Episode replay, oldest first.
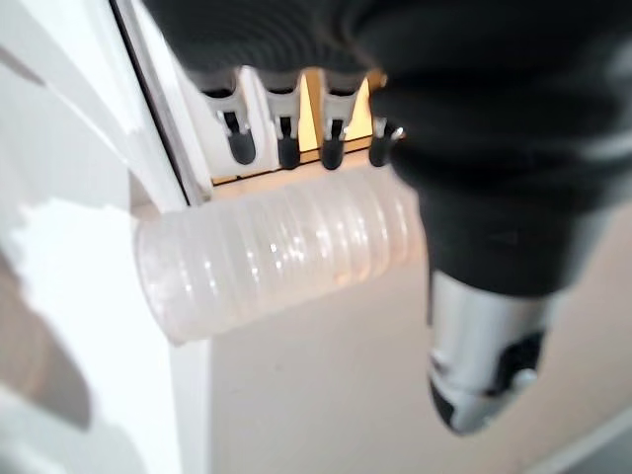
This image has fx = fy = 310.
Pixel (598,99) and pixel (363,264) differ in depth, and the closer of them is pixel (598,99).
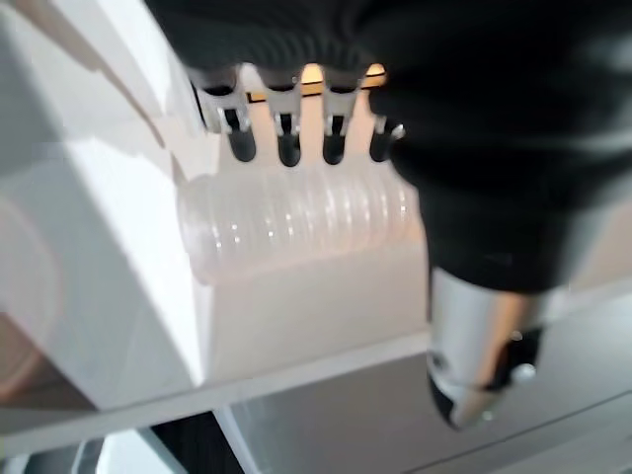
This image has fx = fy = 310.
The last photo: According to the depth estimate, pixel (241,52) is 7.5 centimeters from the camera.
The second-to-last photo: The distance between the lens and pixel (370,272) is 15.4 centimeters.
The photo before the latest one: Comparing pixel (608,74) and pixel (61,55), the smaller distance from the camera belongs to pixel (608,74).
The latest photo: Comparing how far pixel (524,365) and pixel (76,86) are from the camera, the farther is pixel (76,86).
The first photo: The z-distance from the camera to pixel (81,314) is 8.5 centimeters.
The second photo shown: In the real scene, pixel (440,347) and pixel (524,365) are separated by 1.7 centimeters, point to point.
